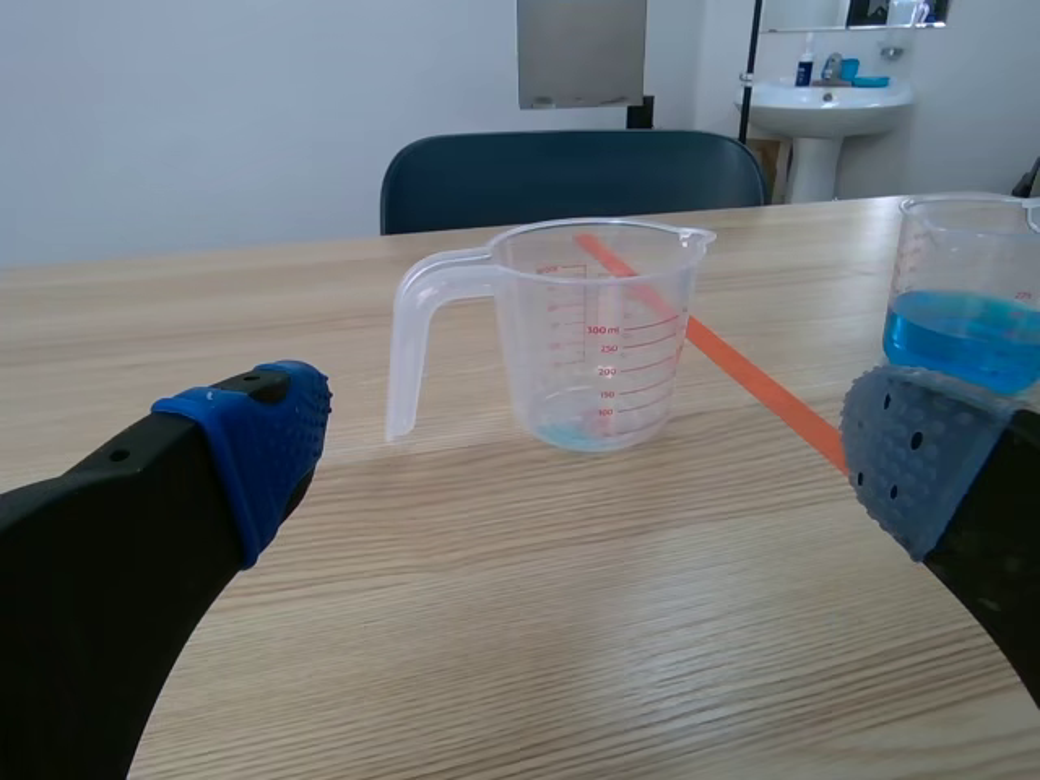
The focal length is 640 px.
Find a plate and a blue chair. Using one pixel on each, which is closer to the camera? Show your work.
Plate: pixel (580, 47), depth ≈ 110.4 cm
Blue chair: pixel (569, 173), depth ≈ 72.5 cm
Comparison: 72.5 < 110.4
Closer to the camera: blue chair
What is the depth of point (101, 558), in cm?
6.5
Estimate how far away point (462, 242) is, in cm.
60.1
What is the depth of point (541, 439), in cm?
30.0
